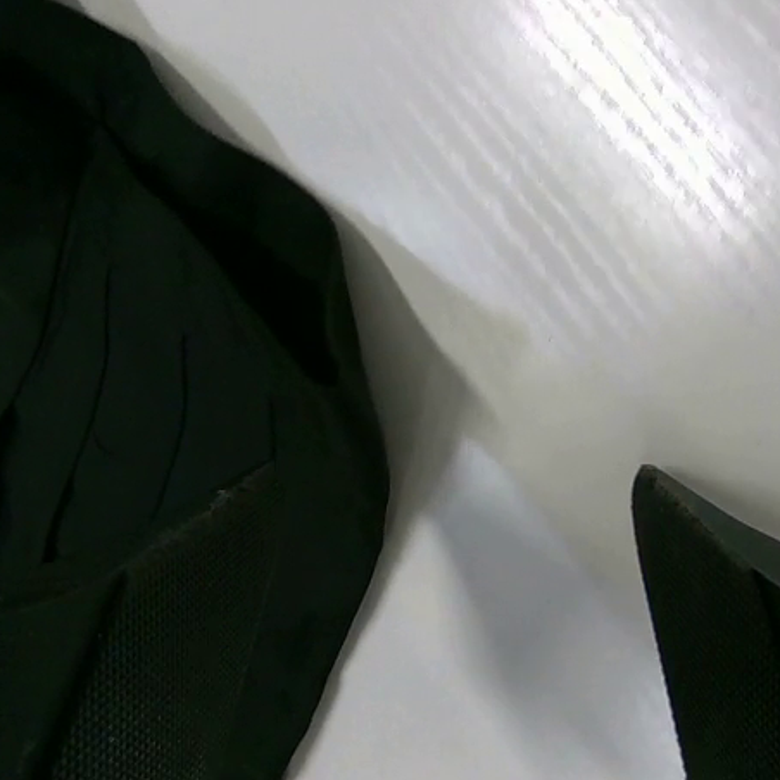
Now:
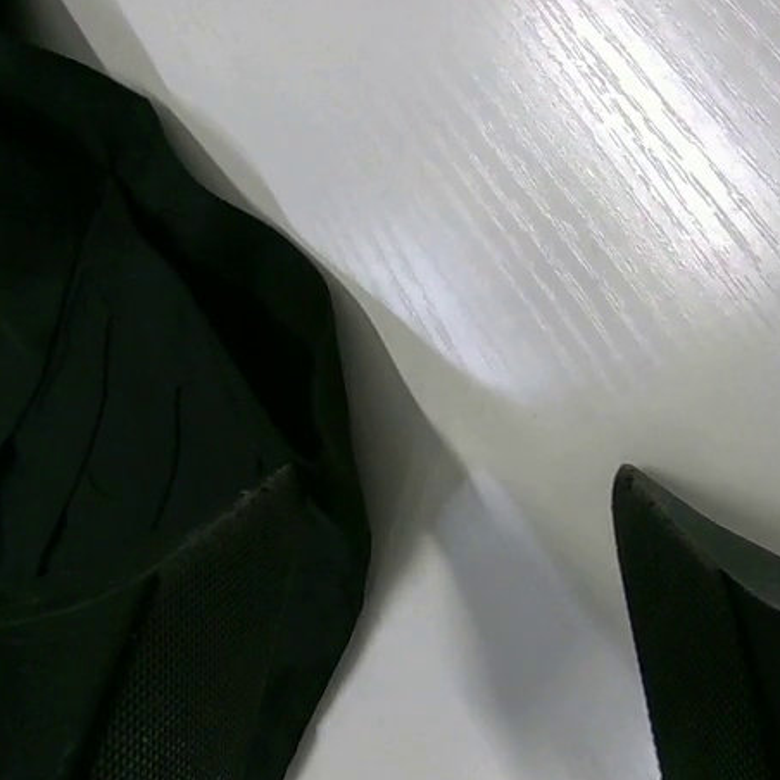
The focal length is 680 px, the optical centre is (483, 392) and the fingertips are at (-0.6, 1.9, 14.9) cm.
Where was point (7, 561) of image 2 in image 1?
[15, 532]
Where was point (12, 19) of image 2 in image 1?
out of view
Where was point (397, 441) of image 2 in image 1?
[412, 373]
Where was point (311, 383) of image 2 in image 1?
[321, 320]
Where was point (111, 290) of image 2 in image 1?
[108, 243]
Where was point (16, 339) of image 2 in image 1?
[12, 300]
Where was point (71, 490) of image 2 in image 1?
[77, 454]
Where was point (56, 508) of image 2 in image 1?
[62, 473]
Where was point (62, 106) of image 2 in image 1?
[48, 53]
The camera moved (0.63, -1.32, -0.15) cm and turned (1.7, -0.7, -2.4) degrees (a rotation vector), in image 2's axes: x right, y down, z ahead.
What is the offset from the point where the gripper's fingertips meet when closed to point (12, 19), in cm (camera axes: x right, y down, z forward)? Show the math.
Same point in image 1: out of view, so can't triangulate
Depth by eye ~ 24.2 cm
Right of the camera ~ -17.0 cm
Down from the camera ~ -13.4 cm
Offset = (right, down, depth) - fingertips = (-17.0, -13.4, 24.2) - (-0.6, 1.9, 14.9) = (-16.4, -15.3, 9.3) cm
Between the fingers? no
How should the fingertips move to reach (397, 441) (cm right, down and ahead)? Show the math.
Same point in image 1: (412, 373)
Lens distortion: small
Without the rotation = (412, 373) rotated by (-1.7, 0.7, 2.4) degrees = (421, 390)
Shift in y = 390 - 441 = -51 px
Pixels from centre = 390 - 392 = -2 px
Depth = (focal length * move down - pixels from centre * move ahead) / shift = (680 * (-1.32) - (-2) * (-0.15)) / (-51) = (-897.6 - 0.3) / (-51) = -897.9 / (-51) = 17.6 cm
Right of the camera = (x - centre x) * depth / focal length = (397 - 483) * 17.6 / 680 = -2.2 cm
Down from the camera = (y - centre y) * depth / focal length = (441 - 392) * 17.6 / 680 = 1.3 cm
Offset = (right, down, depth) - fingertips = (-2.2, 1.3, 17.6) - (-0.6, 1.9, 14.9) = (-1.6, -0.6, 2.7) cm
Between the fingers? no
